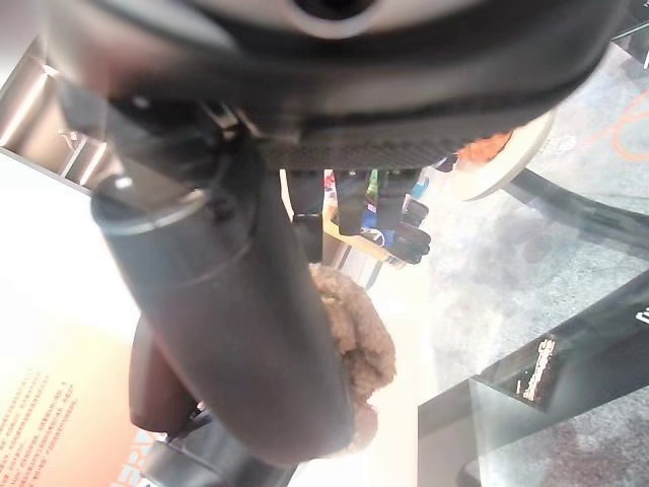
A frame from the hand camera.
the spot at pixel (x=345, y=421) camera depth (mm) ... 91
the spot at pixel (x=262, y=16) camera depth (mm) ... 40
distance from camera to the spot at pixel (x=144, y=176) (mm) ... 53
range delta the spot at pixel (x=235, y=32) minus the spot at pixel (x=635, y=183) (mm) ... -232
